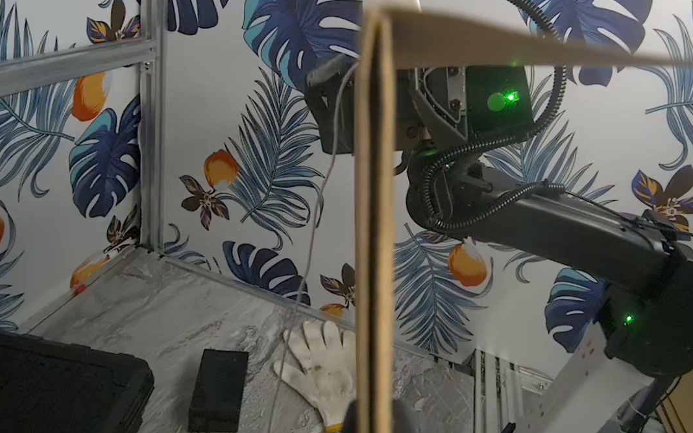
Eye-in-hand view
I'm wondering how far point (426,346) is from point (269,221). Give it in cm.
40.9 cm or so.
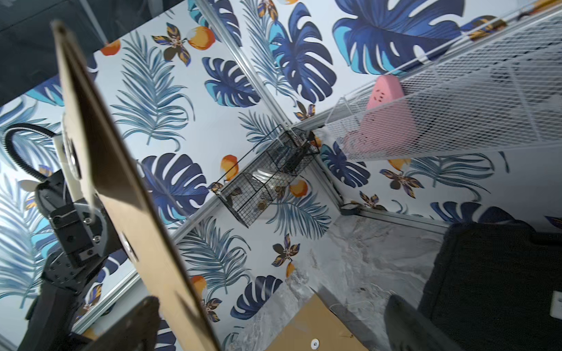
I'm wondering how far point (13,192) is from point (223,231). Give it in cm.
58.1 cm or so.
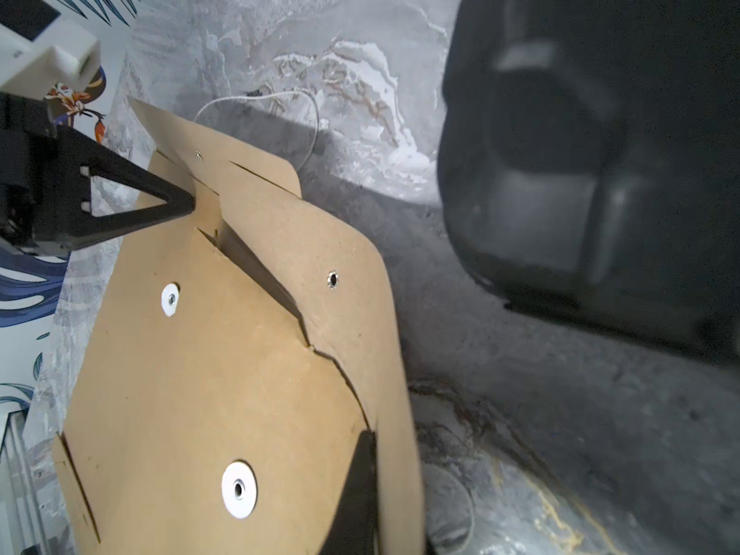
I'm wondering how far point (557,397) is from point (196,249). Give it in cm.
23.4 cm or so.
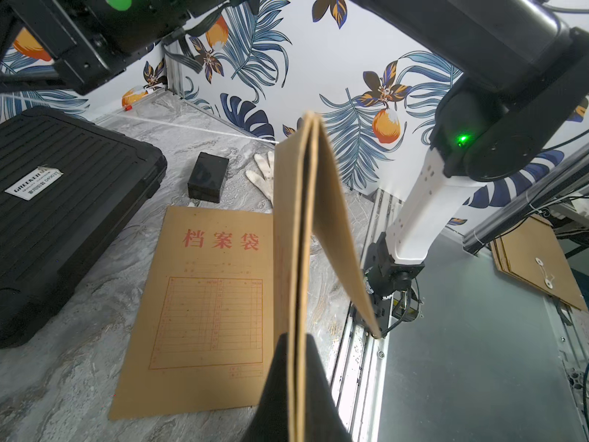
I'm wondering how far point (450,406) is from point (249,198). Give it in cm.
55.6 cm or so.
